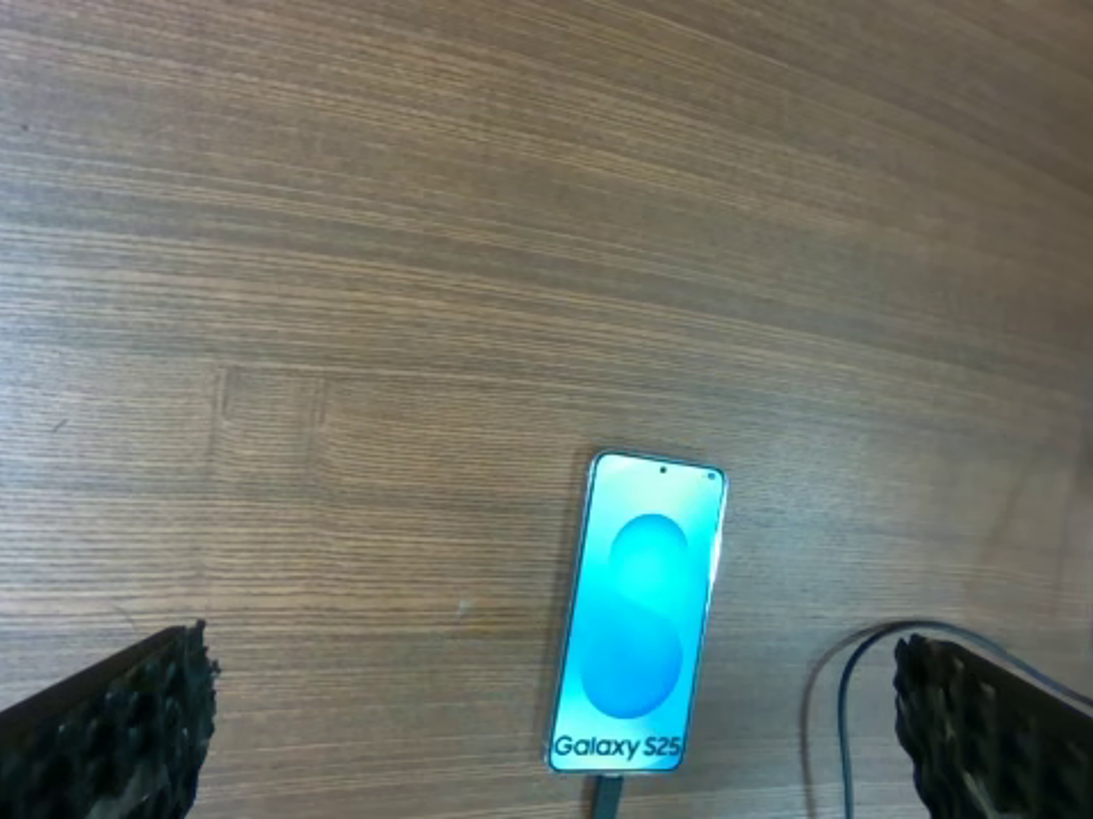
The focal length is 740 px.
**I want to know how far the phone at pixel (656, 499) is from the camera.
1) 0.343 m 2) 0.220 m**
1

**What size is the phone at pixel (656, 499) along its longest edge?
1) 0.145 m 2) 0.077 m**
1

